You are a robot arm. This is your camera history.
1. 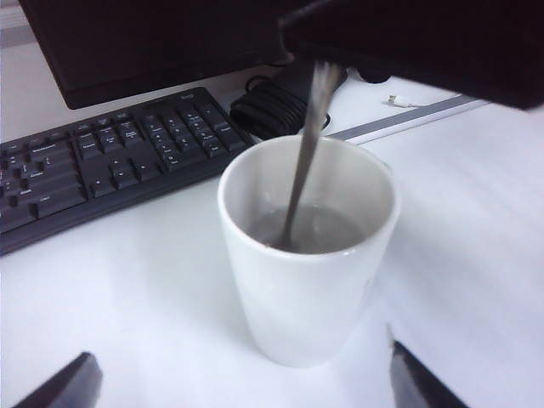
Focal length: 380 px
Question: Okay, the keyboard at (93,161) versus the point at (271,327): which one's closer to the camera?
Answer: the point at (271,327)

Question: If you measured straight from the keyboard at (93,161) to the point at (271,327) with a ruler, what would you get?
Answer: 0.237 m

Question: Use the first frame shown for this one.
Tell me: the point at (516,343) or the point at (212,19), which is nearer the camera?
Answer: the point at (516,343)

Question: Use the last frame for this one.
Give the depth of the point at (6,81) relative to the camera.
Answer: 0.478 m

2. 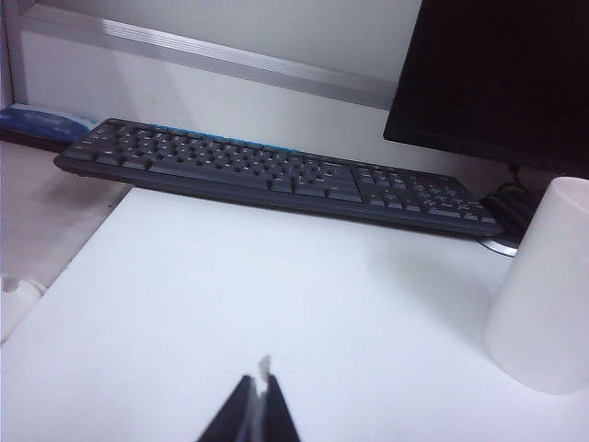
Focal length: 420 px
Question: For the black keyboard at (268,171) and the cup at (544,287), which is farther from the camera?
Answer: the black keyboard

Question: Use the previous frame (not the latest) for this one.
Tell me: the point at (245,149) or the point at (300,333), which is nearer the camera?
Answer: the point at (300,333)

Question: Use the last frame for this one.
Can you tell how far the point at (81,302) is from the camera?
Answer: 0.253 m

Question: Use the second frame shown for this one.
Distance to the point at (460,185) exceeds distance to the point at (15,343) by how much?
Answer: 0.295 m

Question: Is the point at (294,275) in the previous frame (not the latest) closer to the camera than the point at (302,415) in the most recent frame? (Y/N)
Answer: Y

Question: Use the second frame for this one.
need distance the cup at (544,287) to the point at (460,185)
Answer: 0.282 m

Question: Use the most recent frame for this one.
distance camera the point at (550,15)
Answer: 0.371 m

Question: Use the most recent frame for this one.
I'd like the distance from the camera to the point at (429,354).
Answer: 0.279 m

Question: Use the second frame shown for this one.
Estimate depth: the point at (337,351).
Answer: 0.263 m

